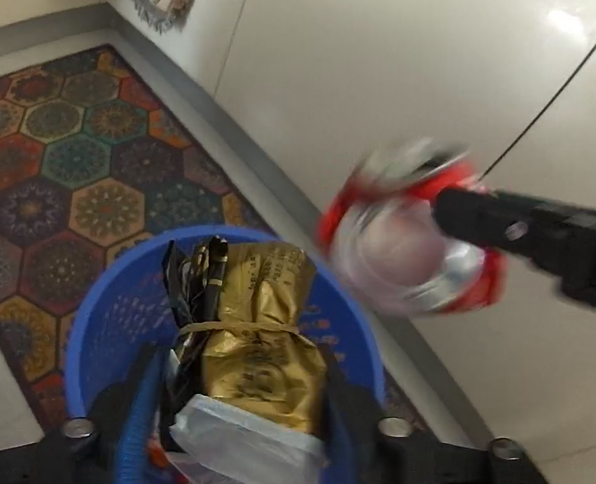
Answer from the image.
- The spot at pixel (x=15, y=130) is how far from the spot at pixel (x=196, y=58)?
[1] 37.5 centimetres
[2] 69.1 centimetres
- 1
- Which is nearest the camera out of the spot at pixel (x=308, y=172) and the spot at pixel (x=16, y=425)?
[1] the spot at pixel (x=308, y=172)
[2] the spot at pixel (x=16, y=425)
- 2
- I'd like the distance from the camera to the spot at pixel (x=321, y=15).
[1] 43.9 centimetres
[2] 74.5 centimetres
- 1
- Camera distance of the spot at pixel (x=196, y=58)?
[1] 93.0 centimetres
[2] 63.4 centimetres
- 2
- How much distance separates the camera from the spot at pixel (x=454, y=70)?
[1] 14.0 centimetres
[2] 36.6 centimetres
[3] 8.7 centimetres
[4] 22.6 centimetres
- 2
